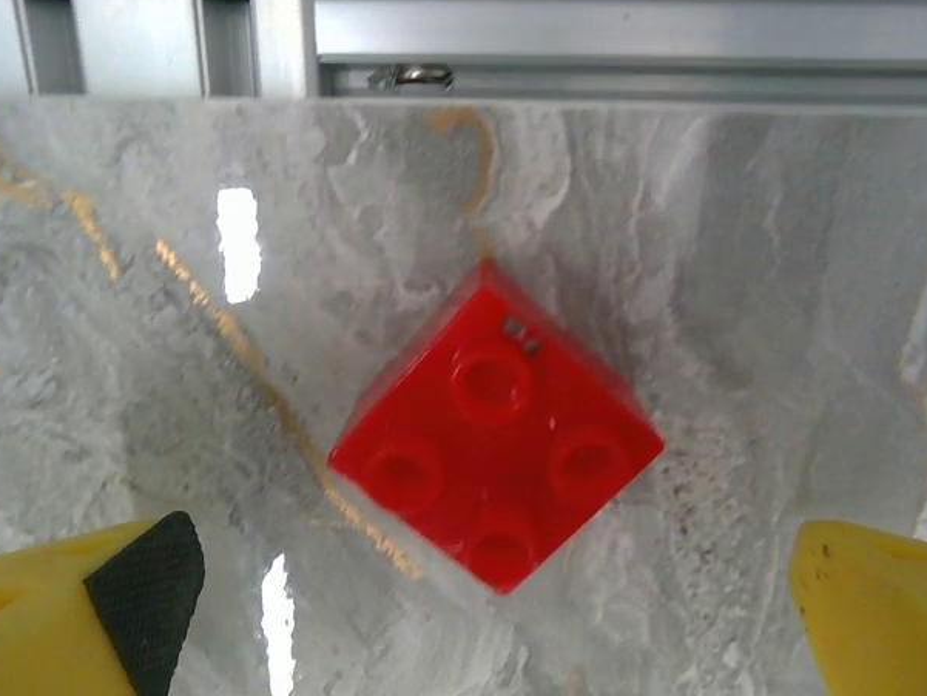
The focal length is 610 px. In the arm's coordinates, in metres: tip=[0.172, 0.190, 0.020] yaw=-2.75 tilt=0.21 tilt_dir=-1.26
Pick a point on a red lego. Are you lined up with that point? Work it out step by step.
Red lego: pixel (494, 434)
Where the gripper would land: (488, 554)
Error right in the picture ≈ 0.001 m
Error up in the picture ≈ 0.026 m
Picture right, in the arm's axes = (cos(yaw), sin(yaw)) = (cos(-2.75), sin(-2.75)) = (-0.924, -0.382)
Picture up, in the arm's axes = (-sin(yaw), cos(yaw)) = (0.382, -0.924)
Move = error right · picture right + error up · picture up = 0.001 · (-0.924, -0.382) + 0.026 · (0.382, -0.924) = (0.009, -0.024) m
Target = tip + move = (0.172, 0.190) + (0.009, -0.024) = (0.181, 0.166) m
Length of the move = √(0.009² + (-0.024)²) = 0.026 m
Lined up (within 0.02 m)? 0.026 ≥ 0.02, so no
